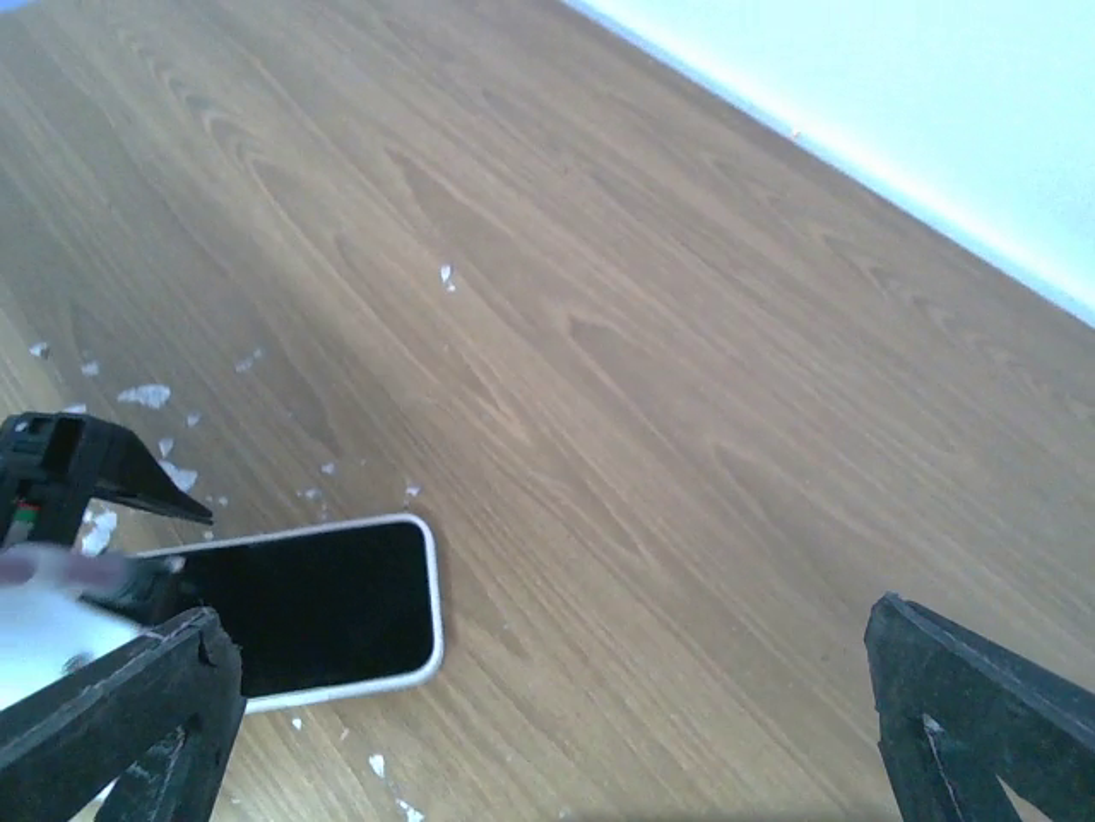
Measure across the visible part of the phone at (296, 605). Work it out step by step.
Real size ~ 7.8 cm
Endpoints: (285, 530), (311, 703)
Size in the image = sqrt((311 - 285)**2 + (703 - 530)**2) = 175 px
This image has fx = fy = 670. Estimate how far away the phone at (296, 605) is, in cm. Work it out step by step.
Distance = focal length * real size / size in the image = 670 * 7.8 / 175 = 29.9 cm
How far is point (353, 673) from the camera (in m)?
0.28
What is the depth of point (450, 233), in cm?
41.9
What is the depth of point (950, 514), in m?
0.33
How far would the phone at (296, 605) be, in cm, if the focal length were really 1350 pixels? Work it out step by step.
Distance = focal length * real size / size in the image = 1350 * 7.8 / 175 = 60.2 cm
